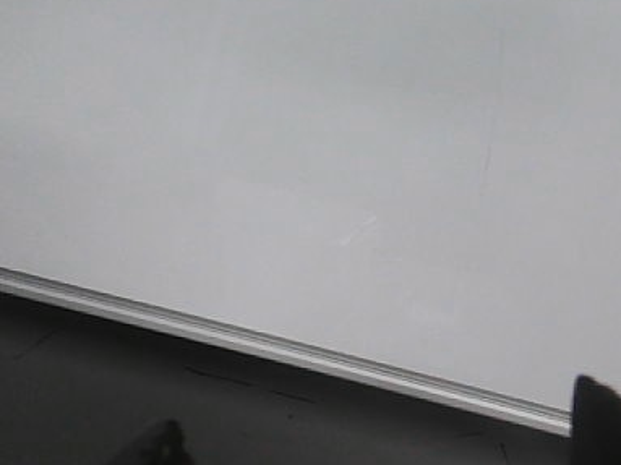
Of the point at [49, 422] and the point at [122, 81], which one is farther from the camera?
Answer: The point at [49, 422].
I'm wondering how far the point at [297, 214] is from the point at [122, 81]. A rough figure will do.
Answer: 0.12 metres.
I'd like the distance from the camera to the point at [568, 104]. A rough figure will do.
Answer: 0.38 metres.
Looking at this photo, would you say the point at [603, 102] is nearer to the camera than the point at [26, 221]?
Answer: Yes.
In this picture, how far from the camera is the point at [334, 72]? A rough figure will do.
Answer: 0.41 metres.
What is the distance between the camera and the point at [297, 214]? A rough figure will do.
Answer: 0.45 metres.
